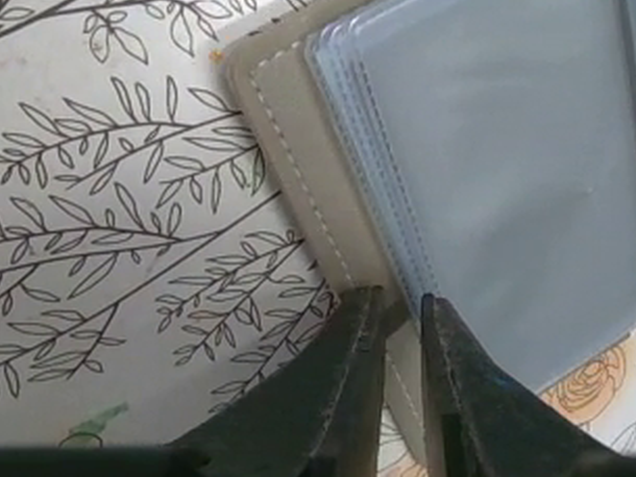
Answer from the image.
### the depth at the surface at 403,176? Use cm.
14.4

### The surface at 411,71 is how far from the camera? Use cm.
13.8

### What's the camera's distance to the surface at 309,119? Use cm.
13.5

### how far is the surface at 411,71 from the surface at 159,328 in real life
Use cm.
6.1

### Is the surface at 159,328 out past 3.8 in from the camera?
yes

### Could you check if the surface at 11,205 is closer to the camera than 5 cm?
no

